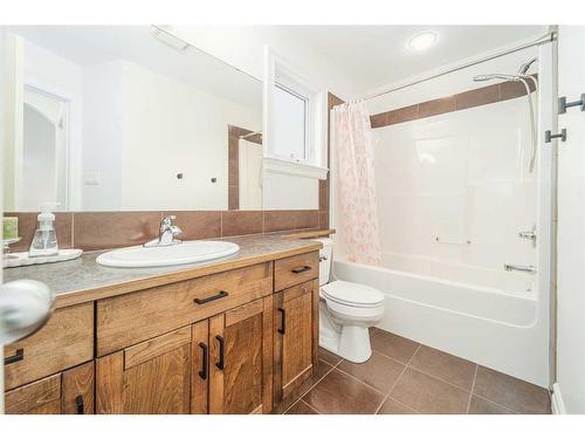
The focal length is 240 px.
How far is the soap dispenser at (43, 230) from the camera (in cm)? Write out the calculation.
Edges: (44, 203), (46, 256)
True span ≈ 18.4 cm
Apparent span = √((46 − 44)² + (256 − 203)²) = 53 px
Distance = focal length × true span / apparent span = 240 × 18.4 / 53 = 83.3 cm
